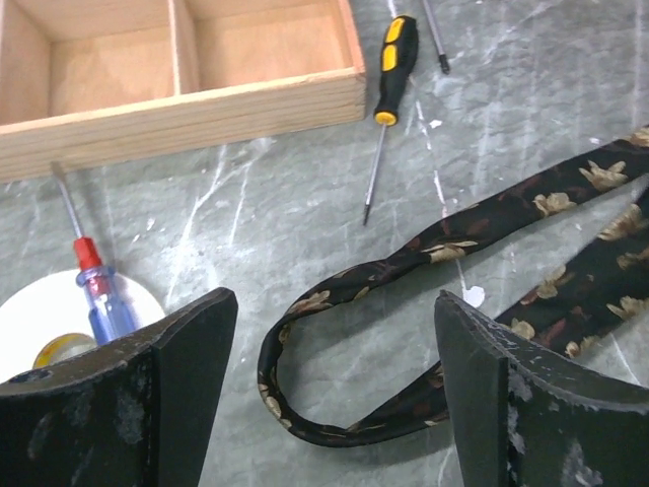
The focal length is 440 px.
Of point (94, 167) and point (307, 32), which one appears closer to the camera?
point (94, 167)

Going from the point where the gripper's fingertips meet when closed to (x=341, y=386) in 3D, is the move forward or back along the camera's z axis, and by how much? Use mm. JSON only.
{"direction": "forward", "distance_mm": 103}

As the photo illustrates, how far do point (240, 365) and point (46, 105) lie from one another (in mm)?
233

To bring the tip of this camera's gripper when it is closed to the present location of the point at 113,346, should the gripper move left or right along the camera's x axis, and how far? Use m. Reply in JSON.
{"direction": "left", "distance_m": 0.049}

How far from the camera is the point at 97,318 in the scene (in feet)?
0.814

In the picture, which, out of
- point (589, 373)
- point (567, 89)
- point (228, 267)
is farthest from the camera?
point (567, 89)

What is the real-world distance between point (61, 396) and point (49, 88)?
0.339 meters

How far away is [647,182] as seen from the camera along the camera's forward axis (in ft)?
0.918

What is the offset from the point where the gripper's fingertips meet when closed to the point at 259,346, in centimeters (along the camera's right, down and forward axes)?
(-4.2, 4.3, 11.4)

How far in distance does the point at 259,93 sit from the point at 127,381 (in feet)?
0.720

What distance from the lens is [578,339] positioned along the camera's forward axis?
0.237m

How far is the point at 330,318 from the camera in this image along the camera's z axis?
266 millimetres

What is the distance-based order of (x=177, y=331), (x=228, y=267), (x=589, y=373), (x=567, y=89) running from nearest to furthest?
(x=589, y=373) → (x=177, y=331) → (x=228, y=267) → (x=567, y=89)

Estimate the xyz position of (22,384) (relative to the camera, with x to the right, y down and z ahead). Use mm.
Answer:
(-49, 23, 74)

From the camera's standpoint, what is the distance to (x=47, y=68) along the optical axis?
33.0 cm

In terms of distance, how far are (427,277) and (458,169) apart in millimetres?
80

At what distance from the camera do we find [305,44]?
33.1 cm

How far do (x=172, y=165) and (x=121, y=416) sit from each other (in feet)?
0.832

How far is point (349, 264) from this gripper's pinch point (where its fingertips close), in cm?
12.8

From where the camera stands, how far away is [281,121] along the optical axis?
0.971 ft

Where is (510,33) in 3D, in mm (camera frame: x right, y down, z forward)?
(144, -162, 329)

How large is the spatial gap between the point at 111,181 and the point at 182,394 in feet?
0.800

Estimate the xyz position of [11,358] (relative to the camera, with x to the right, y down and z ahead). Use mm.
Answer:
(-179, 66, 260)

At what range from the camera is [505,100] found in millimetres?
309

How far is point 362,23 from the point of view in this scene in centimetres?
33.9

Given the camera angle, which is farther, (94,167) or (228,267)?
(94,167)
